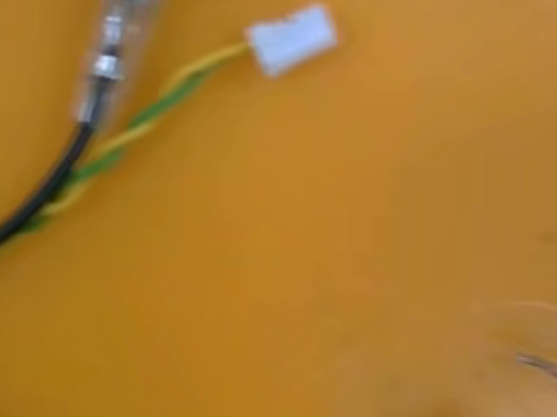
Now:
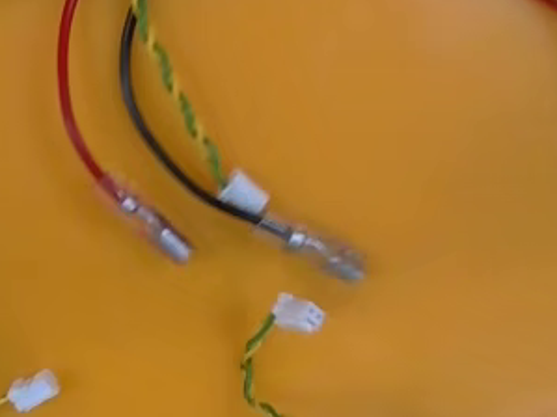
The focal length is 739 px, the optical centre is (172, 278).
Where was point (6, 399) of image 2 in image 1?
[242, 45]
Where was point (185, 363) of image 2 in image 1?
[547, 24]
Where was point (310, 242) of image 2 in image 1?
out of view
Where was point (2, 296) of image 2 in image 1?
out of view
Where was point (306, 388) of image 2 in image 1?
out of view
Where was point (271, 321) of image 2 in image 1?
out of view
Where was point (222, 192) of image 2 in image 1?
out of view
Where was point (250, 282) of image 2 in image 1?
out of view
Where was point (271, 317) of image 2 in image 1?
out of view
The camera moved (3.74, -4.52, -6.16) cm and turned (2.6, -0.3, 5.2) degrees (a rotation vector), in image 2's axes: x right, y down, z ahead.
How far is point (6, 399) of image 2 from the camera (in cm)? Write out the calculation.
In image 1: (242, 45)
Lens distortion: small
With the camera's turn undone = (242, 45) rotated by (-2.6, 0.3, -5.2) degrees = (225, 76)
Disparity in y = 76 − 399 = -323 px
Pixels from centre = 76 − 278 = -202 px
Depth = (focal length × move down − pixels from centre × move ahead) ÷ disparity = (739 × (-4.52) − (-202) × (-6.16)) ÷ (-323) = (-3340.28 − 1244.32) ÷ (-323) = -4584.6 ÷ (-323) = 14.2 cm
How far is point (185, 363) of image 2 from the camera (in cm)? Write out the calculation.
In image 1: (547, 24)
Lens distortion: small
With the camera's turn undone = (547, 24) rotated by (-2.6, 0.3, -5.2) degrees = (523, 28)
Disparity in x = 523 − 185 = 338 px
Pixels from centre = 523 − 172 = 351 px
Depth = (focal length × move right − pixels from centre × move ahead) ÷ disparity = (739 × 3.74 − 351 × (-6.16)) ÷ 338 = (2763.86 − (-2162.16)) ÷ 338 = 4926.02 ÷ 338 = 14.6 cm
